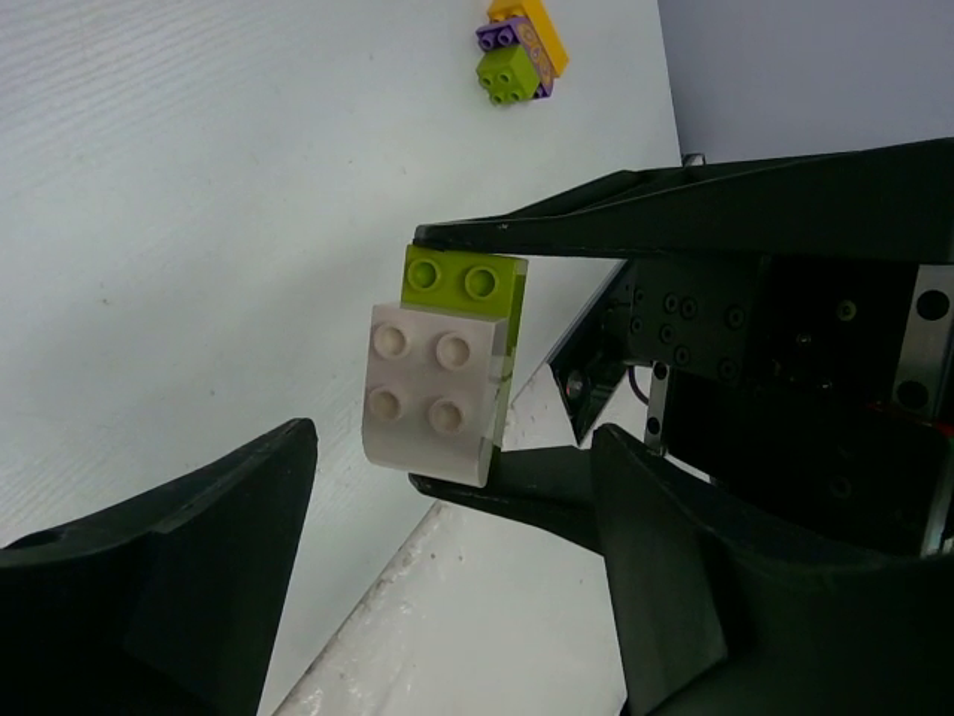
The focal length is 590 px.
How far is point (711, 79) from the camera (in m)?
0.660
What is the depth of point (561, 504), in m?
0.161
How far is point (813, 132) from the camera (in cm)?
63.8
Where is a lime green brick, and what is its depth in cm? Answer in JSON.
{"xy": [509, 75], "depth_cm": 39.8}
